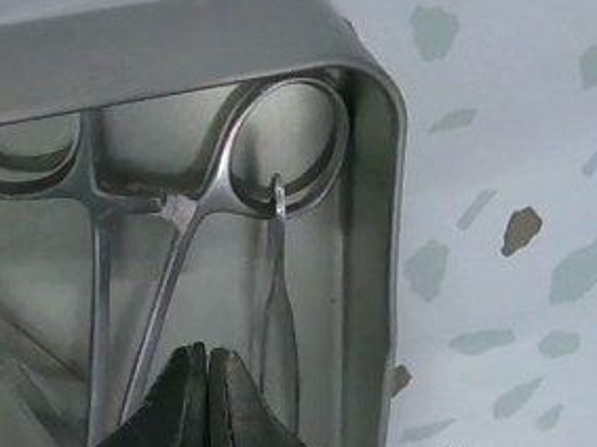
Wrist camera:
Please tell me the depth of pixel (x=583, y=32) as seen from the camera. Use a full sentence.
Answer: Pixel (x=583, y=32) lies at roughly 15.9 cm from the camera.
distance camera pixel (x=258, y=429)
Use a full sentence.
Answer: From where the picture was taken, pixel (x=258, y=429) is about 10.2 cm away.
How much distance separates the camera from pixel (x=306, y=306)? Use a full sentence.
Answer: From where the picture was taken, pixel (x=306, y=306) is about 18.0 cm away.
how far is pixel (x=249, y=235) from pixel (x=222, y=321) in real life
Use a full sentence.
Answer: The distance from pixel (x=222, y=321) to pixel (x=249, y=235) is 2.3 cm.
